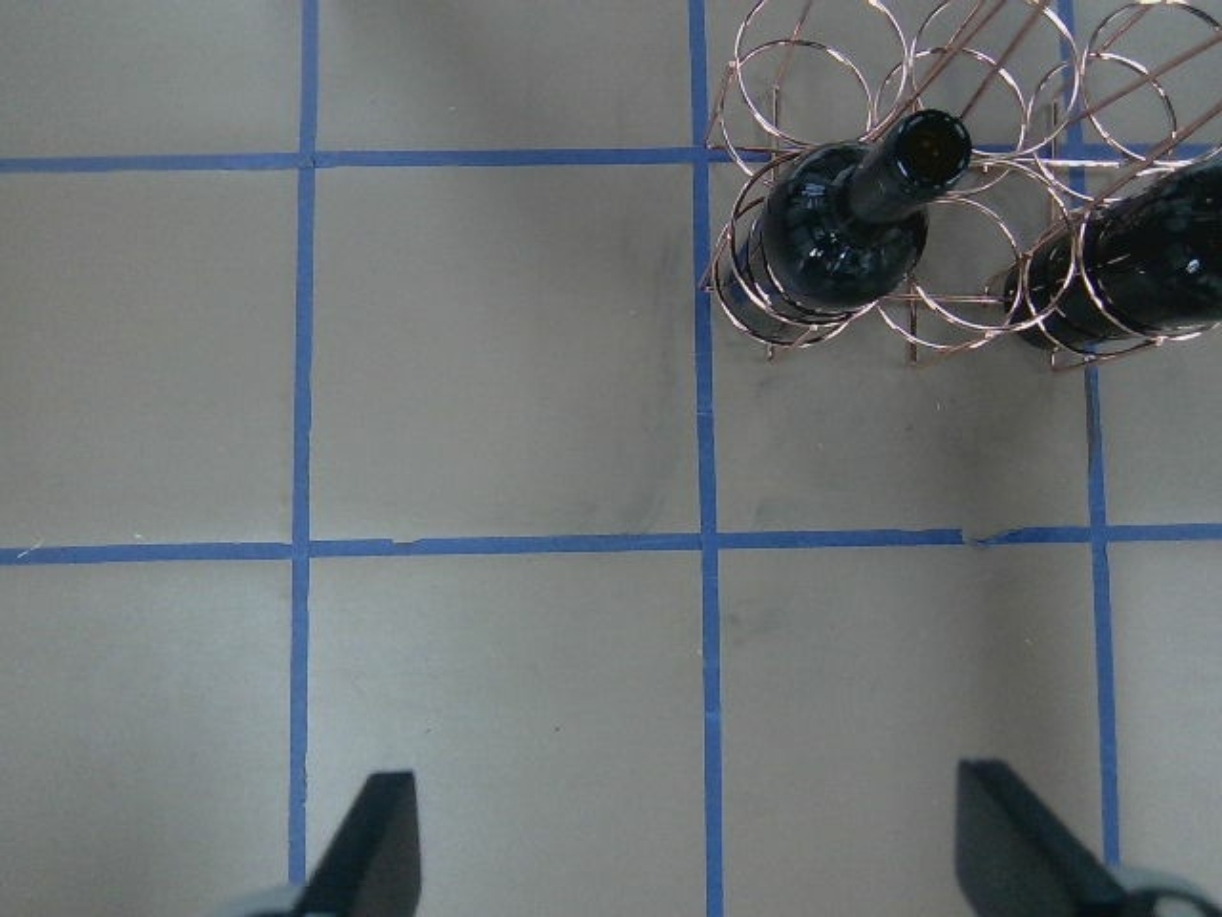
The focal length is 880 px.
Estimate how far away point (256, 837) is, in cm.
51.6
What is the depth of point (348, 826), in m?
0.12
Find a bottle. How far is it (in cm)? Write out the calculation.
Position in the image: (833, 243)
Edge pixels: (778, 184), (915, 259)
Size in the image = sqrt((915 - 778)**2 + (259 - 184)**2) = 156 px
Physical size ~ 6.7 cm
Depth = focal length * physical size / size in the image = 880 * 6.7 / 156 = 37.8 cm
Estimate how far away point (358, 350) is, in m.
0.54
